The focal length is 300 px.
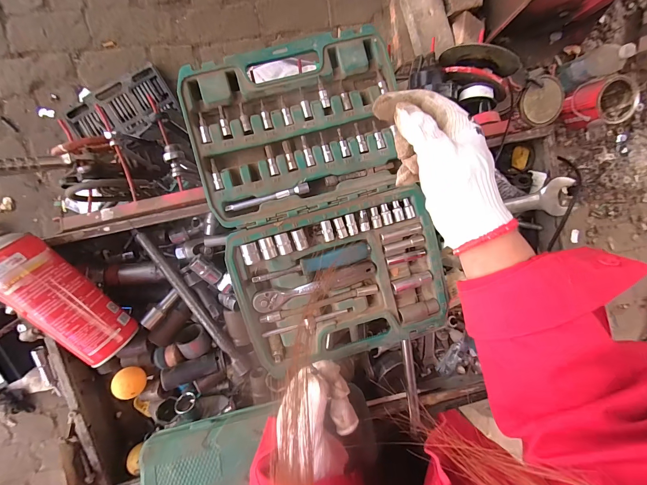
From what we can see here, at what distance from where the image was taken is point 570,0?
0.87 metres

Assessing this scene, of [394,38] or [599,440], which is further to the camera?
[394,38]

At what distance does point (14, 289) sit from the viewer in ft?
1.01

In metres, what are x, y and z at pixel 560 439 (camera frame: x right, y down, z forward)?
(0.181, 0.151, 0.232)

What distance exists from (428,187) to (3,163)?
0.47m

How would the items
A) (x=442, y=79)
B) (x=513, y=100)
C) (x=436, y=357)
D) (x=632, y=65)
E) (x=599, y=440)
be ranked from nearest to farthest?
(x=599, y=440)
(x=442, y=79)
(x=436, y=357)
(x=513, y=100)
(x=632, y=65)

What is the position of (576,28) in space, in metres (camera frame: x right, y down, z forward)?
(0.794, -0.672, 0.956)

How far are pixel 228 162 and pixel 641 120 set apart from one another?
58.65 inches

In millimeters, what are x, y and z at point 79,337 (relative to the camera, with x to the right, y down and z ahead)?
(-272, 106, 339)

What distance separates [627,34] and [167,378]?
1.62m

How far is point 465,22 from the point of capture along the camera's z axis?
92.3cm

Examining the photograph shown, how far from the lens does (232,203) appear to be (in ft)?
1.16

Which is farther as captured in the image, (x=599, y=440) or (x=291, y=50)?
(x=291, y=50)

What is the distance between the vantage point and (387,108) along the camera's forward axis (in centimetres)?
27.8

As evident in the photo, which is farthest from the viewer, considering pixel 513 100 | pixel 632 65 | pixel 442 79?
pixel 632 65

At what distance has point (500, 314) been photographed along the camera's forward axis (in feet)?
0.82

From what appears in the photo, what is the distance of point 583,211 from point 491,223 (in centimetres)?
125.1

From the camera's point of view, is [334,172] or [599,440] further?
[334,172]

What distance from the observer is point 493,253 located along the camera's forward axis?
24.4 centimetres

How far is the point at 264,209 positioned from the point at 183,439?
30.4cm

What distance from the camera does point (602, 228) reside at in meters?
1.17

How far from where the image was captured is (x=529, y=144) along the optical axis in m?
0.44

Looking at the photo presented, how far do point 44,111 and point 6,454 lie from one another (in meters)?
1.22
